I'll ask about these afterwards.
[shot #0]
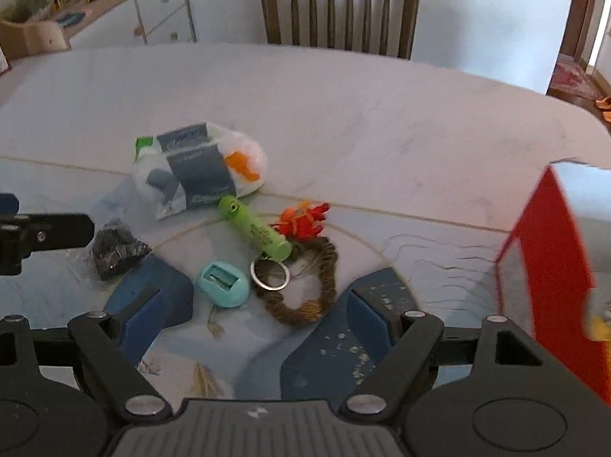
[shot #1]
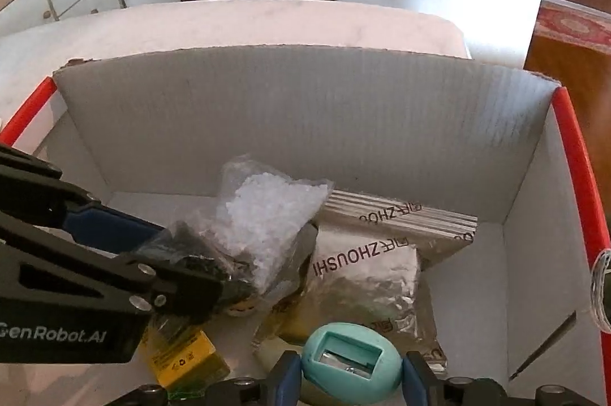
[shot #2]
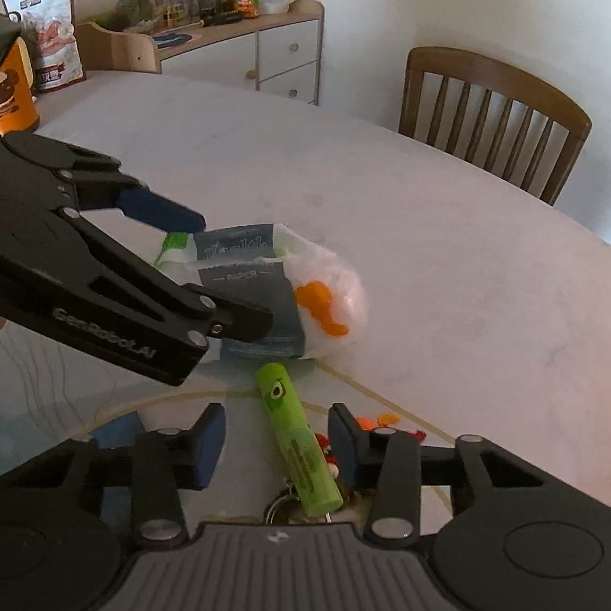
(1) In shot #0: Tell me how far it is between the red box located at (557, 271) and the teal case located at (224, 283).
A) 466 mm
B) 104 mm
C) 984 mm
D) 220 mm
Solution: D) 220 mm
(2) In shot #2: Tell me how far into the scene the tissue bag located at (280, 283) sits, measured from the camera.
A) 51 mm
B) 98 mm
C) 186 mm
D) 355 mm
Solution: C) 186 mm
